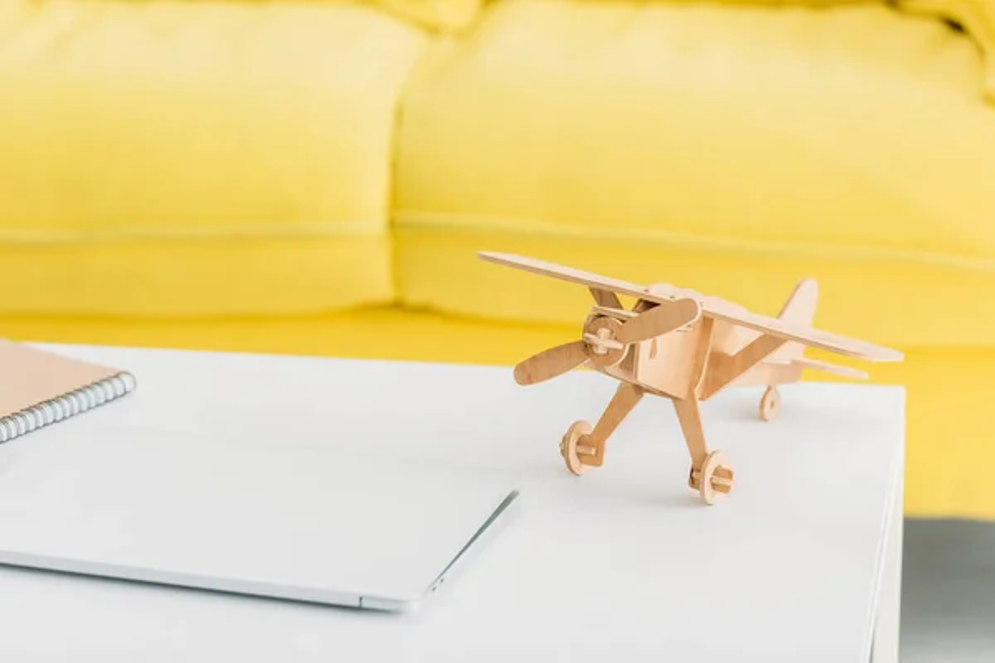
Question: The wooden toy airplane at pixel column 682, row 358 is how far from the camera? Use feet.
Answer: Maybe 4 ft.

